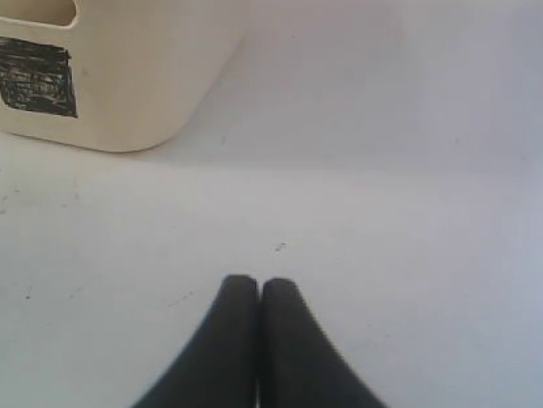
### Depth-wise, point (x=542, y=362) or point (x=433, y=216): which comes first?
Point (x=542, y=362)

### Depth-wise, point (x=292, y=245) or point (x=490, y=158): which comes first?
Point (x=292, y=245)

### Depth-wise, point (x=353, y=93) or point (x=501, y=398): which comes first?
Point (x=501, y=398)

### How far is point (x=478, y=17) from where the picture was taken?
0.584 m

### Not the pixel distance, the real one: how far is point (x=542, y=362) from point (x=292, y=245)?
0.127 m

